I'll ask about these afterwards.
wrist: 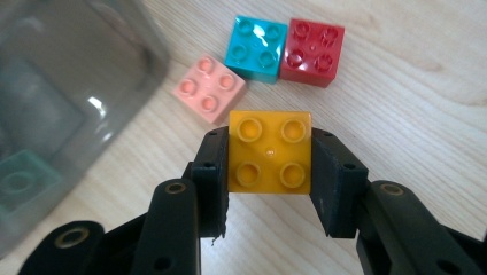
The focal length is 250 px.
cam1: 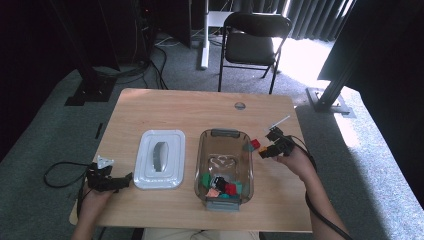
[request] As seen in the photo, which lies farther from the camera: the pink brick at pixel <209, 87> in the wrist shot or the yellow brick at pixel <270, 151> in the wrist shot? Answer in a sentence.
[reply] Measured from the camera, the farther of the pink brick at pixel <209, 87> in the wrist shot and the yellow brick at pixel <270, 151> in the wrist shot is the pink brick.
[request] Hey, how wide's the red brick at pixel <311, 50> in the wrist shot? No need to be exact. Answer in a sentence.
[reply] The width across the red brick at pixel <311, 50> in the wrist shot works out to 3 centimeters.
